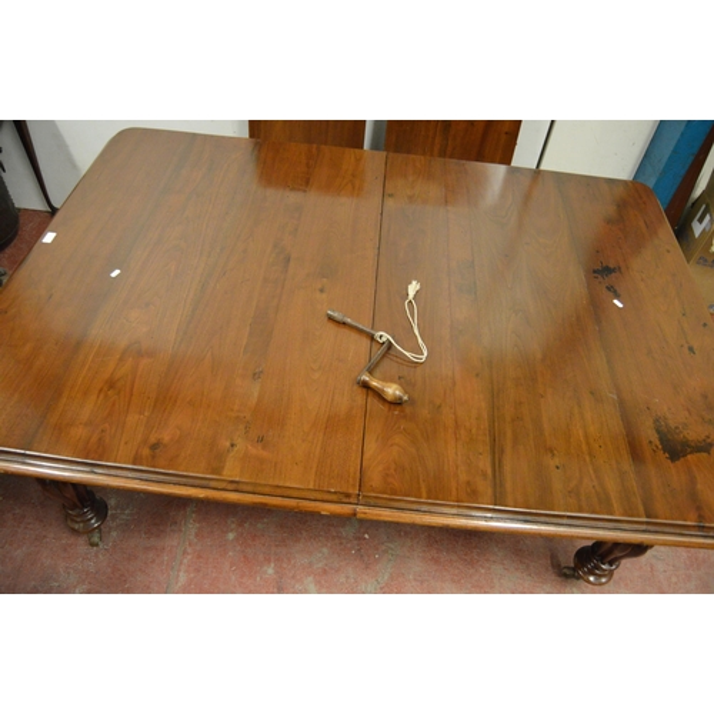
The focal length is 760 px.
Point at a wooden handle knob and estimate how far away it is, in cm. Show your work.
Location: (384, 389)
Edge pixels: (360, 377), (407, 400)
Apparent size = √((407 - 360)² + (400 - 377)²) = 52 px
Real size ≈ 9.8 cm
Depth = focal length × real size / apparent size = 760 × 9.8 / 52 = 143.2 cm
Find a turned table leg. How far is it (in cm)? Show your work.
Location: (601, 560)
Edge pixels: (563, 574), (650, 546)
Apparent size = √((650 - 563)² + (574 - 546)²) = 91 px
Real size ≈ 20.6 cm
Depth = focal length × real size / apparent size = 760 × 20.6 / 91 = 172.0 cm
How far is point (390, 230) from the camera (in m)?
1.733
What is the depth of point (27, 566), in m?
1.783
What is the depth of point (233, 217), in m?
1.719
